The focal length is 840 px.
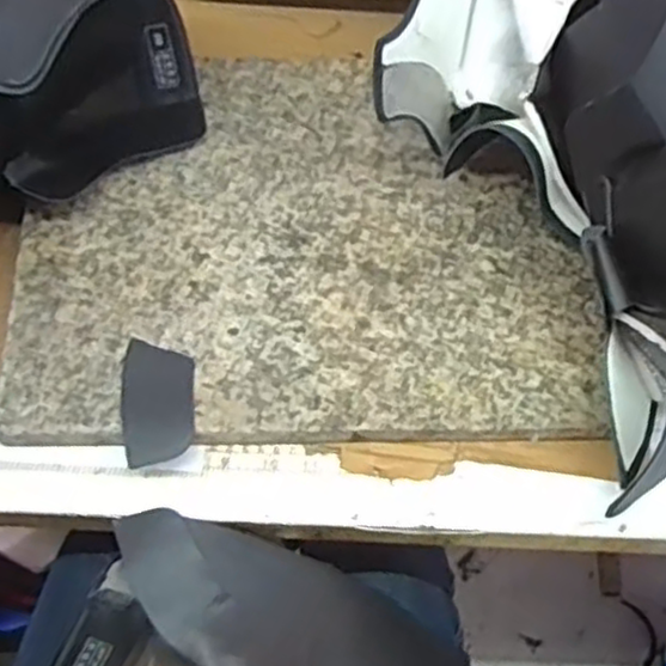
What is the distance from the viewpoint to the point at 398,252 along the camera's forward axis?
57.4cm

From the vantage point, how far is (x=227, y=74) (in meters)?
0.647

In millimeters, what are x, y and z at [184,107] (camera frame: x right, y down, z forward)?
(-106, -161, 625)

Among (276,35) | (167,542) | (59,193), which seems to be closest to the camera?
(167,542)

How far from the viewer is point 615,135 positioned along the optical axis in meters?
0.486

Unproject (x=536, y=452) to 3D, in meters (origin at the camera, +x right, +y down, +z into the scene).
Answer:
(0.130, 0.076, 0.529)

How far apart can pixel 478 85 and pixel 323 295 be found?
0.178 m

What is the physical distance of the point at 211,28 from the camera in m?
0.681

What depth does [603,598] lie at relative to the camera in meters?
1.202

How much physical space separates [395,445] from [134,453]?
0.160 m

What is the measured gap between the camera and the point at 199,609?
0.497 metres

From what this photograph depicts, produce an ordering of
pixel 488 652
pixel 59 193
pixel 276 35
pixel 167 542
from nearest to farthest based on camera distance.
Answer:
1. pixel 167 542
2. pixel 59 193
3. pixel 276 35
4. pixel 488 652

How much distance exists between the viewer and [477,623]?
120.7 centimetres

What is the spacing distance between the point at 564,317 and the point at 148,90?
0.336 m

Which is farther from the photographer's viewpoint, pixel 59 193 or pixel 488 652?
pixel 488 652

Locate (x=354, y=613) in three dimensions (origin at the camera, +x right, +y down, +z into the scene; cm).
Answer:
(1.3, 17.5, 51.5)

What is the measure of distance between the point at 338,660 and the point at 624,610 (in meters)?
0.836

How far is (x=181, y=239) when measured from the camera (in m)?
0.578

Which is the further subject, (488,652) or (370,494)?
(488,652)

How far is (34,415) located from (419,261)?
26.3 centimetres

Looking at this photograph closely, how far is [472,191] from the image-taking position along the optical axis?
0.596 m

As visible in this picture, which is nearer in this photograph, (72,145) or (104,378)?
(104,378)

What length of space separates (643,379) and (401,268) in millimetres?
172
